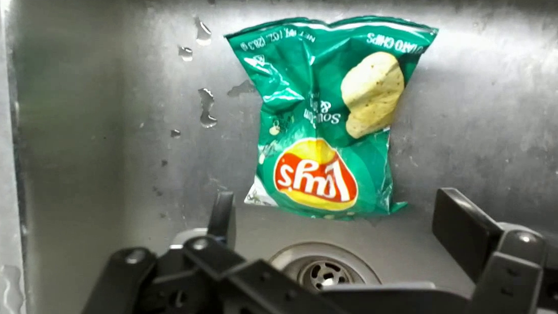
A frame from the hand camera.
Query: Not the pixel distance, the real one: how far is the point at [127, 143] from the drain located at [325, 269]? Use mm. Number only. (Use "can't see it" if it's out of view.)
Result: 202
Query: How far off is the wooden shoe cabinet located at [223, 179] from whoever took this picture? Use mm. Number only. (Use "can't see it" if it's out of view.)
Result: can't see it
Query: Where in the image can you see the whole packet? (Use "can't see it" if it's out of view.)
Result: [312, 121]
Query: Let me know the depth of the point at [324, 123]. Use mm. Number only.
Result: 236
